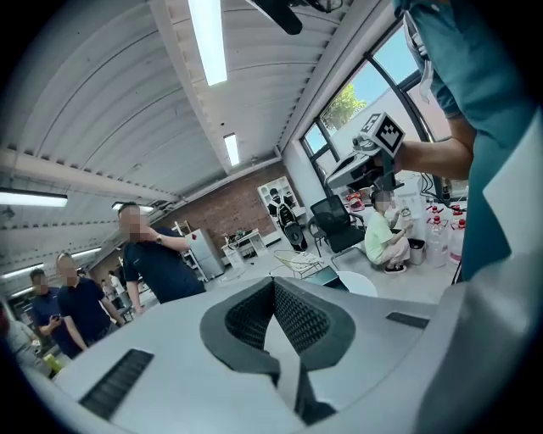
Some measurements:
Question: how far away is the table @ [364, 282] from the camera in this shot
Answer: About 0.64 metres

Question: how far is it point [303, 210] to the table @ [364, 282]
Answer: About 4.21 metres

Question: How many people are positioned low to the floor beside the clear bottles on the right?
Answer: There is one person low to the floor beside the bottles.

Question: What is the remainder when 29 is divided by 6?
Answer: The remainder is 5.

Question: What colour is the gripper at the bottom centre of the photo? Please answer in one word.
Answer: Black

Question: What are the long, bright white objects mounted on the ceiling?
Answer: Ceiling lights

